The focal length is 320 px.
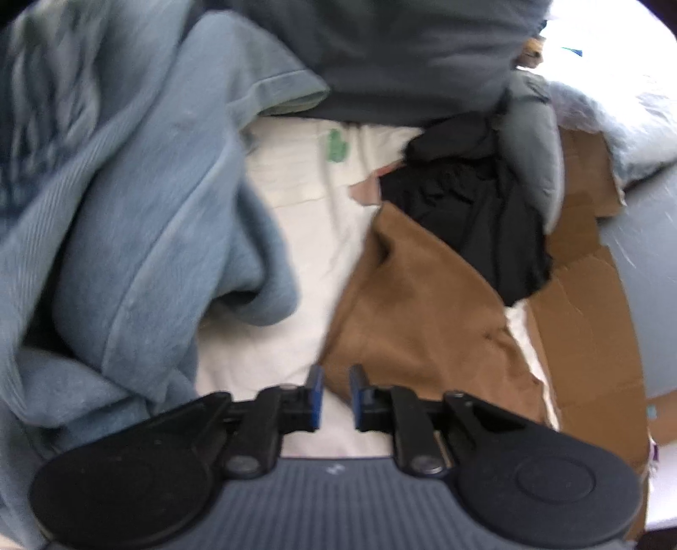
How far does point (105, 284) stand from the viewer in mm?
72

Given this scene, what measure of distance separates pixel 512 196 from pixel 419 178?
0.128 meters

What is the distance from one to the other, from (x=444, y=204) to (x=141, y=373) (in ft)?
1.007

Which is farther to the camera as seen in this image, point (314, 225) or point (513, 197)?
point (513, 197)

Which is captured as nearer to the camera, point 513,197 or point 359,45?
point 359,45

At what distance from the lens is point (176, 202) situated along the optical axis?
8.6cm

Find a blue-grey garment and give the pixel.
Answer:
(127, 233)

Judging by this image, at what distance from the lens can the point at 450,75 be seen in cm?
24.9

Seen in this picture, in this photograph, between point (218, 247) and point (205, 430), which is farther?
point (218, 247)

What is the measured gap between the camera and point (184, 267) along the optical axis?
0.296 ft

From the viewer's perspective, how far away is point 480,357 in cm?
30.4

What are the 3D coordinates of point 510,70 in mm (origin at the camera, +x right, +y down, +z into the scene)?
(232, -308, 285)

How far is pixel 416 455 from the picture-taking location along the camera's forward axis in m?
0.062

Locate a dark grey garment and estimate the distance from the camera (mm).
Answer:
(402, 55), 227 mm

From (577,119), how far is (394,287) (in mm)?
505

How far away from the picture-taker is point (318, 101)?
10.02 inches

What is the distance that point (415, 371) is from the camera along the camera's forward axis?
0.756ft

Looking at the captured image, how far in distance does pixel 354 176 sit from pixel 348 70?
109 mm

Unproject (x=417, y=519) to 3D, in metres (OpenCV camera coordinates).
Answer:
(0.014, 0.039, 0.044)
